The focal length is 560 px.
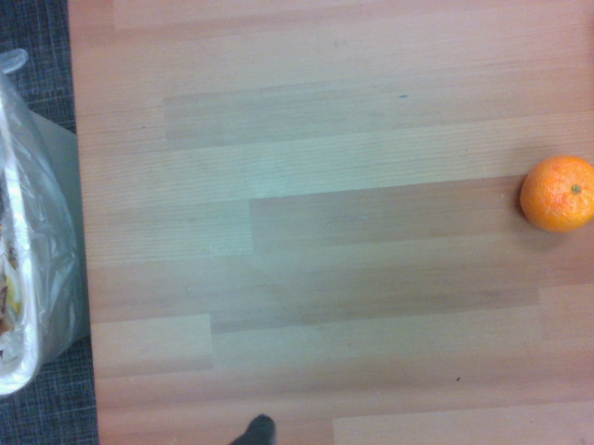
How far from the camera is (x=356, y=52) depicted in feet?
1.417

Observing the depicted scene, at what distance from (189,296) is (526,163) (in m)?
0.272

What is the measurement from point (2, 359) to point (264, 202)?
0.310 m

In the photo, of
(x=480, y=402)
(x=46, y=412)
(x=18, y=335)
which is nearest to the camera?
(x=480, y=402)

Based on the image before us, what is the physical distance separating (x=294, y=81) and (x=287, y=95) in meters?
0.012

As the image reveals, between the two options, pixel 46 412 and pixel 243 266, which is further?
pixel 46 412

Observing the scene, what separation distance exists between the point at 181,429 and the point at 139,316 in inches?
3.54

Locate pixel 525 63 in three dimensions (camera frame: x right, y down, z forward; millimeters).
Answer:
(172, -116, 429)

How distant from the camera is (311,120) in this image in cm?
43.0

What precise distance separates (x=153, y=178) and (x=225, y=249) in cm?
7.8

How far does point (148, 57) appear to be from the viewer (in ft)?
1.426

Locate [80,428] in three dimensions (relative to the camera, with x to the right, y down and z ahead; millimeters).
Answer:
(-410, 399, 1070)

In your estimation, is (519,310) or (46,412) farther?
(46,412)

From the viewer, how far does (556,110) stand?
0.426 m

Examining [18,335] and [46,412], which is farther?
[46,412]

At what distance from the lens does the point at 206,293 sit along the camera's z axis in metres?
0.427

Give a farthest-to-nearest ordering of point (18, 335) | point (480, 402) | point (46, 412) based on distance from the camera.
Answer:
1. point (46, 412)
2. point (18, 335)
3. point (480, 402)

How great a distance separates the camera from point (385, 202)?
42.6 centimetres

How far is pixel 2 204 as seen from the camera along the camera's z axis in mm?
526

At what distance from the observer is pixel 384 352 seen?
1.384ft

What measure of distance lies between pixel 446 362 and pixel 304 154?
0.189 meters

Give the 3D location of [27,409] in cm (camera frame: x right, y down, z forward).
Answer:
(-51.2, 36.4, 107.3)

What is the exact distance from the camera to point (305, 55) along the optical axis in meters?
0.432
